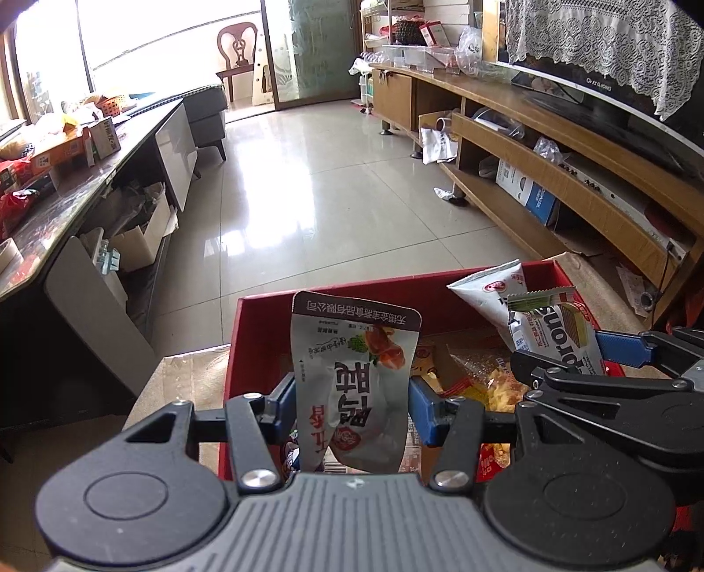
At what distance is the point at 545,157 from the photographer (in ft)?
1.71

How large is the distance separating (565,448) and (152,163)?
969mm

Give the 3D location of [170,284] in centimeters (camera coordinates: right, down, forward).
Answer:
(-49.9, -5.5, 78.1)

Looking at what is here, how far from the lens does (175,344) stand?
0.64 m

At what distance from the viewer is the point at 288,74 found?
6.525ft

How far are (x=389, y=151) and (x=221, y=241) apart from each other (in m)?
0.84

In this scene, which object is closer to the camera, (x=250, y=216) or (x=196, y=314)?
(x=196, y=314)

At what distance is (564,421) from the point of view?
3.02 inches

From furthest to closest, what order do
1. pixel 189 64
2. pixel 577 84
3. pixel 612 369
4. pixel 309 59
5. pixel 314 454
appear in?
pixel 189 64
pixel 309 59
pixel 577 84
pixel 612 369
pixel 314 454

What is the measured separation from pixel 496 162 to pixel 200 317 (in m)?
0.88

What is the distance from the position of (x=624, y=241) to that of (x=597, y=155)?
5.67 inches

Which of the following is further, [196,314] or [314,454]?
[196,314]

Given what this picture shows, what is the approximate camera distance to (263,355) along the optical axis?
266 mm

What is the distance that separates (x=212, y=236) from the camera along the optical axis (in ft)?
3.05

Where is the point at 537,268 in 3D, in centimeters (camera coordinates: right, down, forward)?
(15.8, -3.2, 25.1)

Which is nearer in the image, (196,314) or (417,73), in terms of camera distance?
(196,314)

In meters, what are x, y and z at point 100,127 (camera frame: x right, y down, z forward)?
(-0.550, -0.384, 0.466)

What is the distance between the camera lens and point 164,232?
2.389 ft

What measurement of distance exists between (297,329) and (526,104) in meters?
0.79

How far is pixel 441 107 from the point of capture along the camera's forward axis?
3.456ft

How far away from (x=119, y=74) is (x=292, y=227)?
3.10 meters

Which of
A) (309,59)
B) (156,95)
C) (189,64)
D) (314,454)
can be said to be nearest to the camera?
(314,454)

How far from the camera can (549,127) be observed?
449 millimetres
